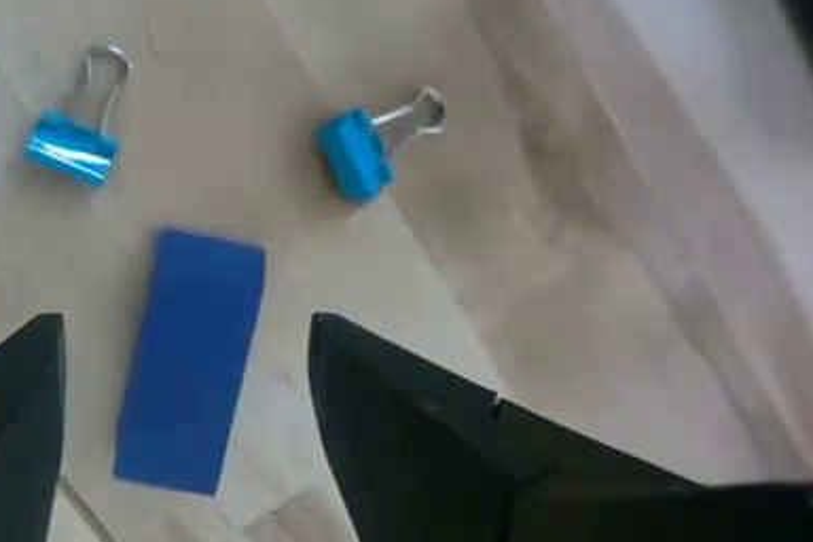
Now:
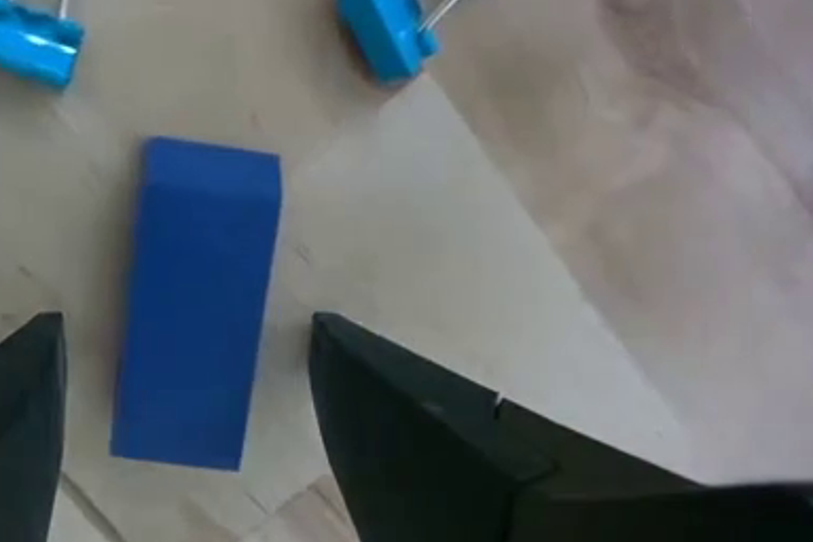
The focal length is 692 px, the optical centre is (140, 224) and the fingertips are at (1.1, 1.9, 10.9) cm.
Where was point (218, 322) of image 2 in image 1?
[206, 381]
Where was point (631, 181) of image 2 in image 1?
[541, 285]
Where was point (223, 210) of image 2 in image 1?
[218, 288]
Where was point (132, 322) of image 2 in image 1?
[139, 377]
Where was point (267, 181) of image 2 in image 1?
[254, 268]
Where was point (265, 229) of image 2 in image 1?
[250, 304]
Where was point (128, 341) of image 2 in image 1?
[132, 387]
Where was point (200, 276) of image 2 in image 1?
[195, 344]
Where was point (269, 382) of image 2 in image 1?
[243, 428]
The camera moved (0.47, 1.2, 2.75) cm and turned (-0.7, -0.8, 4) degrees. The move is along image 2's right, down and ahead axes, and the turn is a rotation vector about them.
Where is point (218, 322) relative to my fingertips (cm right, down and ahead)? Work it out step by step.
Same point in image 1: (206, 381)
Lens distortion: small
Corrected for the turn = (206, 381) rotated by (0.7, 0.8, -4) degrees = (226, 367)
Parallax in y = 367 - 322 = 45 px
Pixels from centre = 367 - 224 = 143 px
Depth = (focal length * move down - pixels from centre * move ahead) / parallax = (692 * 1.2 - 143 * 2.75) / 45 = (830.4 - 393.25) / 45 = 437.15 / 45 = 9.7 cm
Right of the camera = (x - centre x) * depth / focal length = (218 - 140) * 9.7 / 692 = 1.1 cm
Down from the camera = (y - centre y) * depth / focal length = (322 - 224) * 9.7 / 692 = 1.4 cm
Offset = (right, down, depth) - fingertips = (1.1, 1.4, 9.7) - (1.1, 1.9, 10.9) = (0.0, -0.5, -1.2) cm
Would the fingertips close on that exact spot? yes
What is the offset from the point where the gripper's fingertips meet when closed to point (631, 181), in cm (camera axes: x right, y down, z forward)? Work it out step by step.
Same point in image 1: (541, 285)
Lens distortion: small
Corrected for the turn = (541, 285) rotated by (0.7, 0.8, -4) degrees = (557, 248)
Parallax in x = 557 - 631 = -74 px
Pixels from centre = 557 - 140 = 417 px
Depth = (focal length * move right - pixels from centre * move ahead) / parallax = (692 * 0.47 - 417 * 2.75) / (-74) = (325.24 - 1146.75) / (-74) = -821.51 / (-74) = 11.1 cm
Right of the camera = (x - centre x) * depth / focal length = (631 - 140) * 11.1 / 692 = 7.9 cm
Down from the camera = (y - centre y) * depth / focal length = (181 - 224) * 11.1 / 692 = -0.7 cm
Offset = (right, down, depth) - fingertips = (7.9, -0.7, 11.1) - (1.1, 1.9, 10.9) = (6.8, -2.6, 0.2) cm
Would the fingertips close on that exact spot? no
